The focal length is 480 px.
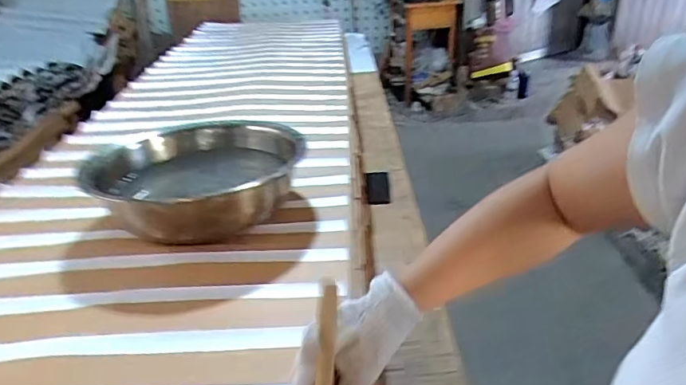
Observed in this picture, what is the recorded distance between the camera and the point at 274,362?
1.902 ft

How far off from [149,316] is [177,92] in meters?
1.19

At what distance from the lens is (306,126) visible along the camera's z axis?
1.24 meters

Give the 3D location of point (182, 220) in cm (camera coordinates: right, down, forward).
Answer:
(-24.8, 4.3, 75.6)

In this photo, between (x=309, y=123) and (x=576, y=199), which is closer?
(x=576, y=199)

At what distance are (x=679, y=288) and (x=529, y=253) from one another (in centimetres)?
20.9

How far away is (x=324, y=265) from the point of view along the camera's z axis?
2.444 feet

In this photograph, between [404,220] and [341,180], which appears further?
[404,220]

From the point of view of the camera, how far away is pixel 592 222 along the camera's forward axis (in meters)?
0.44

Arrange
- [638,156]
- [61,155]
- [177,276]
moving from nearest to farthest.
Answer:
[638,156], [177,276], [61,155]

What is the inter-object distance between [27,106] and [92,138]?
1.36 meters

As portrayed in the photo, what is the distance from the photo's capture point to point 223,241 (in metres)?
0.78

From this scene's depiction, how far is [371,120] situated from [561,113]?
47.43 inches

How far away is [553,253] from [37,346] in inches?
23.90

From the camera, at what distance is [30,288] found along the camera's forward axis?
0.76 meters

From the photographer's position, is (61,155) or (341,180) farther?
(61,155)

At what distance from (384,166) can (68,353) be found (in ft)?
3.46

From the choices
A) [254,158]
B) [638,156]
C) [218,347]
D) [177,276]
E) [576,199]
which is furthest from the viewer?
[254,158]

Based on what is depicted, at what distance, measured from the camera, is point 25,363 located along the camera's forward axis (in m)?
0.60

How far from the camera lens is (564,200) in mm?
434

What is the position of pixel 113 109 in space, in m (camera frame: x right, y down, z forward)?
(-0.663, -0.241, 1.421)

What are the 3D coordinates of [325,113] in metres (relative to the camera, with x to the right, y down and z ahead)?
(-0.048, -0.222, 1.357)

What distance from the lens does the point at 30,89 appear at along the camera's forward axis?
229.7 cm
